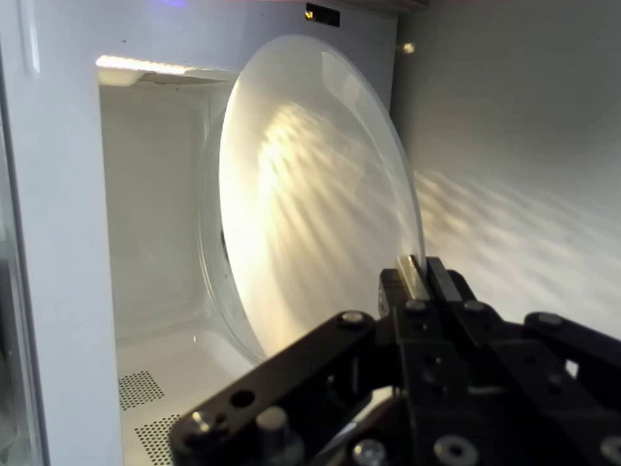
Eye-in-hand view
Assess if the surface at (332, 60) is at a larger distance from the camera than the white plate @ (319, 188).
nope
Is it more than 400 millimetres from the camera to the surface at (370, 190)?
nope
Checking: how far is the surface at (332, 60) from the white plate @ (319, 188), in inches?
2.5 inches
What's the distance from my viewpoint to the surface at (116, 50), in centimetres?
21.5 centimetres
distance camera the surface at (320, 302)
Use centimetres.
24.3 centimetres
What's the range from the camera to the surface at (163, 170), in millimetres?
517 millimetres
